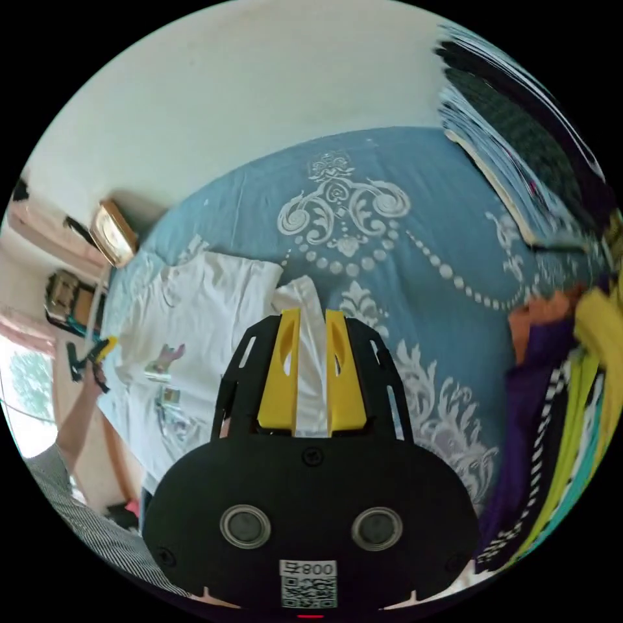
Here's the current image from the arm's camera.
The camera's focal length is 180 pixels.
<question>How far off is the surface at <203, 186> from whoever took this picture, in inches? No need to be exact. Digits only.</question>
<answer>19</answer>
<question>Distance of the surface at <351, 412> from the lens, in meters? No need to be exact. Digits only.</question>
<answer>0.06</answer>
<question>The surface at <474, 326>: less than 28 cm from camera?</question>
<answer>Yep</answer>
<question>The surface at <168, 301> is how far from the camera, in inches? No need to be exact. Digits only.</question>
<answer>14</answer>
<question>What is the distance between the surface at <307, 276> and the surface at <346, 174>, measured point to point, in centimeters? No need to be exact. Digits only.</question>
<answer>24</answer>
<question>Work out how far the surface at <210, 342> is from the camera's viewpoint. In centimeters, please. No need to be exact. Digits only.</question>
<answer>28</answer>
